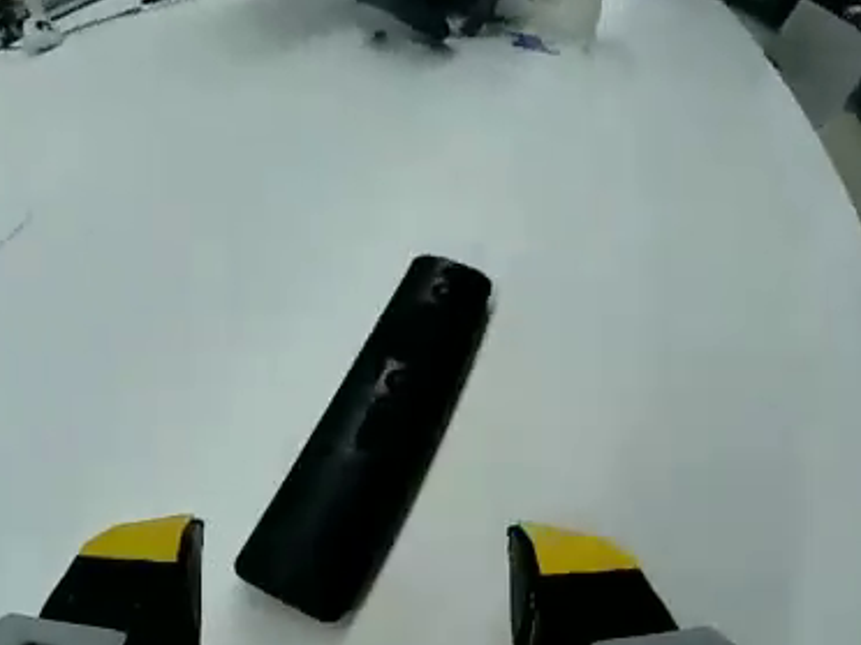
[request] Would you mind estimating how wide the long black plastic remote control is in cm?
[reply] 4.1 cm
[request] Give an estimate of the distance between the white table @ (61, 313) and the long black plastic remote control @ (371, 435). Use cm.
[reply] 16.9 cm
